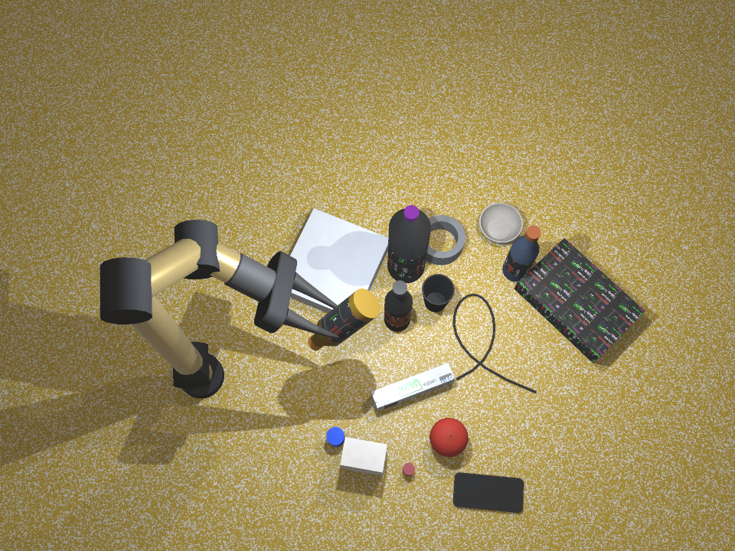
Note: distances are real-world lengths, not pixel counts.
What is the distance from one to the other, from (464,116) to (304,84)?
41.7cm

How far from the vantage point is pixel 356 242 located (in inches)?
71.80

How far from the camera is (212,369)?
1.74 meters

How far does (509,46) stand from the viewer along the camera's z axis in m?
2.05

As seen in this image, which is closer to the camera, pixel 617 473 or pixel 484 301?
pixel 617 473

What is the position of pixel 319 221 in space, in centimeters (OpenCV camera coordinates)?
(-11.2, -12.6, 184.2)

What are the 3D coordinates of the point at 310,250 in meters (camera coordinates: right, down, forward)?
(-0.132, -0.057, 1.818)

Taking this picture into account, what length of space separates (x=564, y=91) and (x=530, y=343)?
2.207 ft

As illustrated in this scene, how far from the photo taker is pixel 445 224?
1.85m

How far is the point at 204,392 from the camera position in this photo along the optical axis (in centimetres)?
172.1

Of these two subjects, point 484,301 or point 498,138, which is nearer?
point 484,301

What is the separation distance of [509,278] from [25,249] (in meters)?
1.15

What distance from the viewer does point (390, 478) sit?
5.544ft

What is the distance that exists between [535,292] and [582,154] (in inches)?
16.05

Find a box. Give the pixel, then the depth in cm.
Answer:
(413,386), 171.2 cm

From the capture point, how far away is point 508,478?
1.68 metres

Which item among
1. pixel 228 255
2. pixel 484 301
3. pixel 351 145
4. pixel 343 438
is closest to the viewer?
pixel 228 255

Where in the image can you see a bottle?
(346, 318)

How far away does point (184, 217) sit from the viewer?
1897 mm
